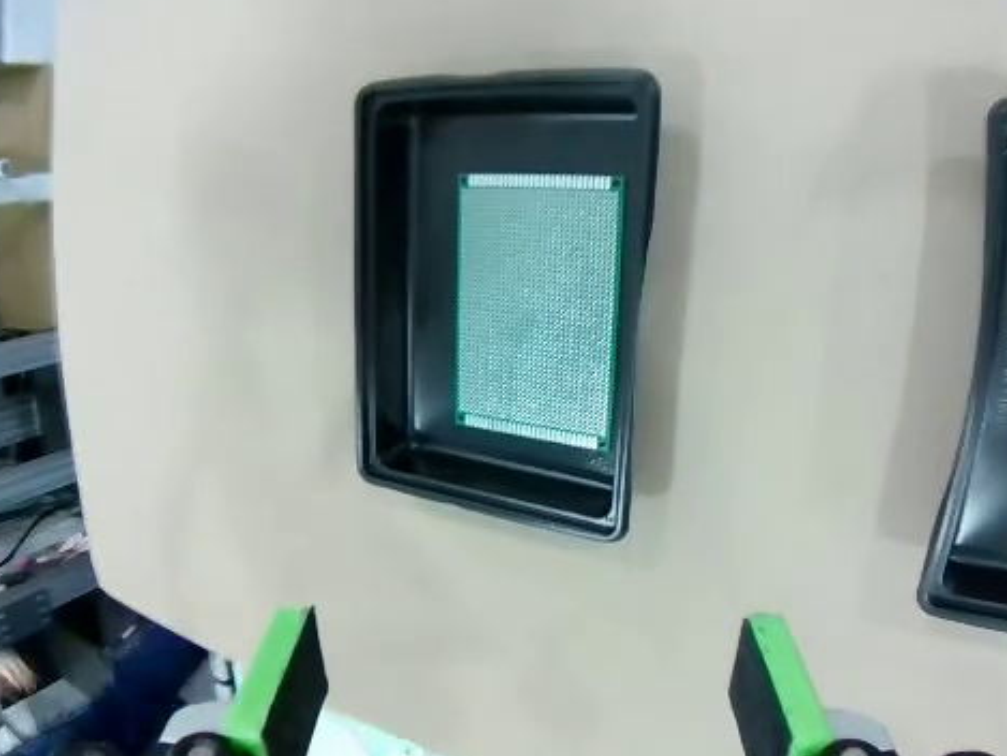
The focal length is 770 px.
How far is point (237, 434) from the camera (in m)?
0.456
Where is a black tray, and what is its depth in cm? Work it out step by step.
Pixel: (434, 136)
Opposite edges: (507, 74), (507, 516)
Apparent span = 516 - 74 = 442 px
True span ≈ 19.0 cm
Distance = focal length · true span / apparent span = 770 · 19.0 / 442 = 33.1 cm
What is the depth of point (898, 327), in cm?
27.1
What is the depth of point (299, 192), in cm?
38.8
